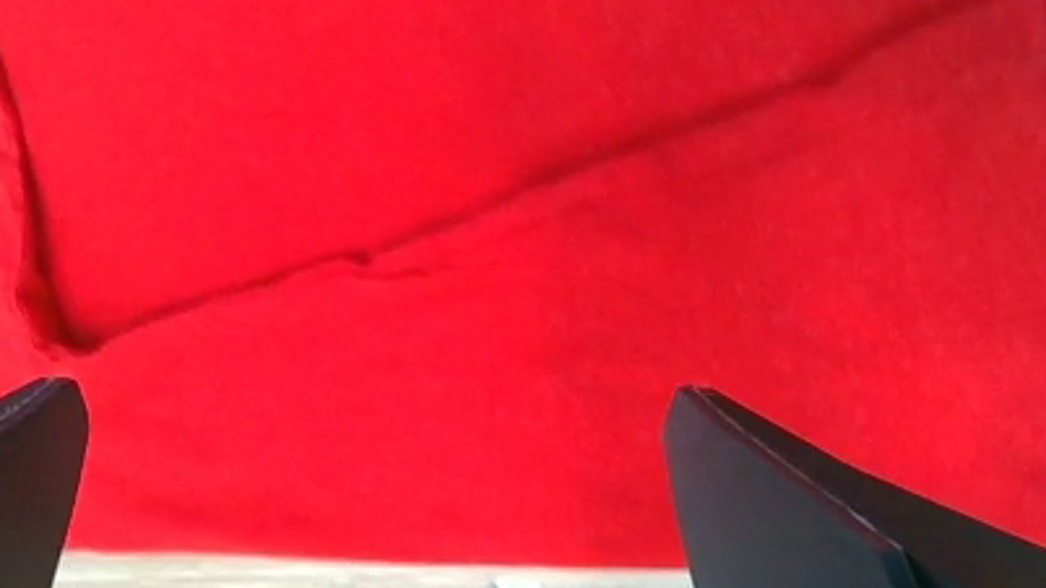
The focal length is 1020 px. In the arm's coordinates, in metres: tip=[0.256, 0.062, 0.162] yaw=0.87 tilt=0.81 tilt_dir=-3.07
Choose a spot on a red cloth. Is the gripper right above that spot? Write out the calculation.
Red cloth: pixel (391, 66)
Where the gripper would land: (718, 196)
Error right in the image ≈ -0.104 m
Error up in the image ≈ 0.025 m
Image right, in the arm's axes = (cos(yaw), sin(yaw)) = (cos(0.87), sin(0.87)) = (0.645, 0.764)
Image up, in the arm's axes = (-sin(yaw), cos(yaw)) = (-0.764, 0.645)
Move = error right × image right + error up × image up = -0.104 × (0.645, 0.764) + 0.025 × (-0.764, 0.645) = (-0.086, -0.063) m
New position = tip + move = (0.256, 0.062) + (-0.086, -0.063) = (0.170, -0.001) m
Length of the move = √((-0.086)² + (-0.063)²) = 0.107 m
Lined up (within 0.02 m)? 0.107 ≥ 0.02, so no
